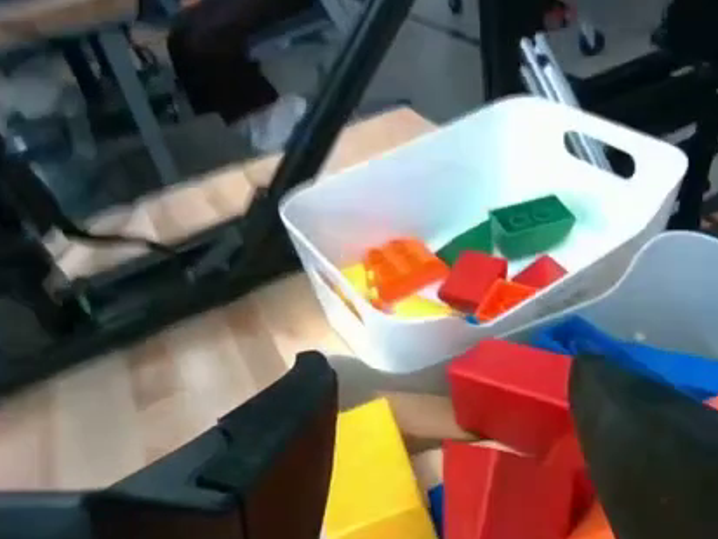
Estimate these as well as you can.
Operator: Taking point (x=256, y=505) as the closer one, how much farther is point (x=157, y=197)? Tell me briefly.
Robot: Point (x=157, y=197) sits 45.4 cm further back.
Operator: How far off is the outer tray @ (x=604, y=185) from the yellow brick @ (x=381, y=498)? Tell me briefly.
Robot: About 23.2 cm apart.
Operator: How much distance lies between point (x=256, y=505) and point (x=235, y=242), point to point? Tell me briefly.
Robot: They're about 33.3 cm apart.
